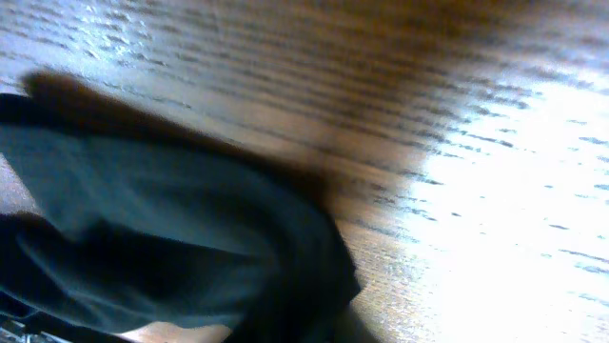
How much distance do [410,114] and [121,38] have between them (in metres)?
0.058

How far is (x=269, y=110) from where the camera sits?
0.062 m

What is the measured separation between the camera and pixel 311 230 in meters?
0.080

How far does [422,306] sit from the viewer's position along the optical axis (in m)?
0.097

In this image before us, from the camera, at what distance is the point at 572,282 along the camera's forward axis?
71mm

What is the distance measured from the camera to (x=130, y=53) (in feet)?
0.207

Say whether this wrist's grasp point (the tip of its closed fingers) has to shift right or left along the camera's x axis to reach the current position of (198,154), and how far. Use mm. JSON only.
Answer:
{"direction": "left", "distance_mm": 25}

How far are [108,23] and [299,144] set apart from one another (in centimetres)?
4.4

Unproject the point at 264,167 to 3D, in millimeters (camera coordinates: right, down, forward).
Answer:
(-9, -1, 74)

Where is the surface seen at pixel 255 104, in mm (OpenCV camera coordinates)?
(-9, -13, 62)

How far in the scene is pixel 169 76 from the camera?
0.064m

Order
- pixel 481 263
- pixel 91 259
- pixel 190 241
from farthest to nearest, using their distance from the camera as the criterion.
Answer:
1. pixel 91 259
2. pixel 190 241
3. pixel 481 263

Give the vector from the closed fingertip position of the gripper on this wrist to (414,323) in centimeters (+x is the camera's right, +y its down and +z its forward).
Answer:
(3.9, 1.8, 1.2)

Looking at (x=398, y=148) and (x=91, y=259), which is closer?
(x=398, y=148)

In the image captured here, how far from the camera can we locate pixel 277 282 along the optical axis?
89mm

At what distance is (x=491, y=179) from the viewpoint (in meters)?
0.059

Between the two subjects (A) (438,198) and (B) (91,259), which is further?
(B) (91,259)

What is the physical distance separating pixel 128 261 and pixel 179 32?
0.097 metres

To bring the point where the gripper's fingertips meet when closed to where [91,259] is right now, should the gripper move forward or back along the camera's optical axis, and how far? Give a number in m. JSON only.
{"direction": "forward", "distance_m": 0.028}

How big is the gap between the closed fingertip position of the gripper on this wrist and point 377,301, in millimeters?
28

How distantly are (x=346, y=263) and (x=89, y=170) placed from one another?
0.081 meters

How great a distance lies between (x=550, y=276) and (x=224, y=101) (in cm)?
8.4

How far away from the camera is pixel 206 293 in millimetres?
107

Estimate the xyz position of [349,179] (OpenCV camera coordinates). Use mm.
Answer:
(11, 2, 69)

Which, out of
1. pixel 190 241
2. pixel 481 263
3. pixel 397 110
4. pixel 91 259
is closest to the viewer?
pixel 397 110

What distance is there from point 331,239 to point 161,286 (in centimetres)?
7.3
